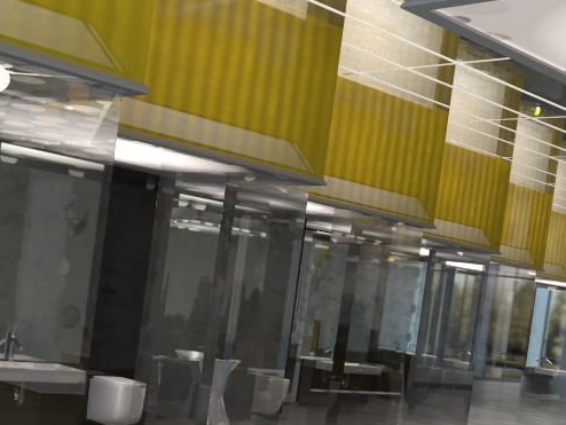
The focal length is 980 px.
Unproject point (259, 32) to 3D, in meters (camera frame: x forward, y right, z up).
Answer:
(12.14, -0.31, 2.15)

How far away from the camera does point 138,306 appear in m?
14.8

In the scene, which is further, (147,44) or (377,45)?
(377,45)

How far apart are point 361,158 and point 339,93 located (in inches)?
45.3

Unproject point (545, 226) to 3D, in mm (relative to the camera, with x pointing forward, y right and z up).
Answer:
(27010, 6750, -432)

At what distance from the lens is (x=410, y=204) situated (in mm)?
17230

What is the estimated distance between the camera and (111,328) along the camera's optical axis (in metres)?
14.4

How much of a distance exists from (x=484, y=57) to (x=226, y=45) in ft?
13.3

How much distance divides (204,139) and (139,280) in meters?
3.96

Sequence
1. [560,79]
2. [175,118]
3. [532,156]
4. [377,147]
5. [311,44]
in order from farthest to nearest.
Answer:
[532,156], [377,147], [311,44], [175,118], [560,79]

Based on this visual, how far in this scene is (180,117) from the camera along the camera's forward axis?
36.9 feet

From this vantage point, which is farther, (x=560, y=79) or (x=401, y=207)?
(x=401, y=207)

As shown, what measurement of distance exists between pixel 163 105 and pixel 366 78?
5624 mm

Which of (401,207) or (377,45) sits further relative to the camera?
(401,207)

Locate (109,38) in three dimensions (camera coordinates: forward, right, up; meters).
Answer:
(7.81, -1.38, 1.38)

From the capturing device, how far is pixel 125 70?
7934 millimetres

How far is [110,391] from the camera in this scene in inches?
542

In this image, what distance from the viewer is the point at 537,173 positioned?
2385 cm

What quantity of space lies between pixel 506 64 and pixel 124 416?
7.23 meters

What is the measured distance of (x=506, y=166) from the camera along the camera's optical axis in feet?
73.6

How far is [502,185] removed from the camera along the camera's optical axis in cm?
2233

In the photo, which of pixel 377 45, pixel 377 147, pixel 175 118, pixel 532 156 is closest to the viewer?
pixel 175 118

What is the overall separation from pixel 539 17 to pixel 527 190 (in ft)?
67.9
